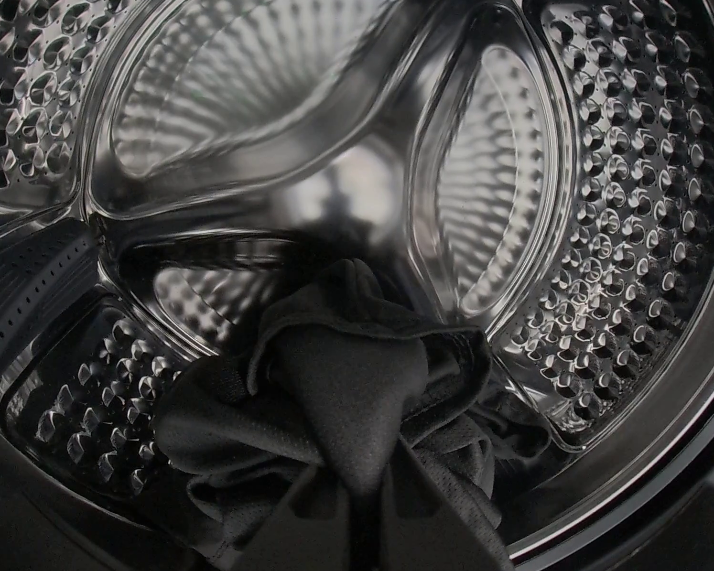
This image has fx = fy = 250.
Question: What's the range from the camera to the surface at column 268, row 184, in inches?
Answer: Around 6.2 in

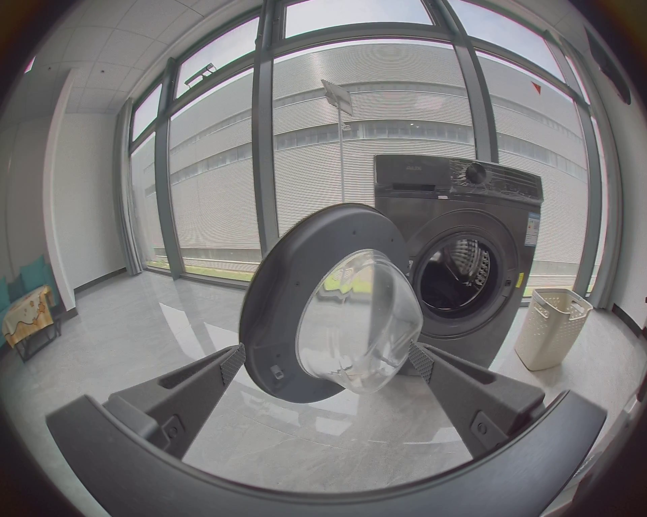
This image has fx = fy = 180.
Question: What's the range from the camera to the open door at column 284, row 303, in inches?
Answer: Around 9.2 in

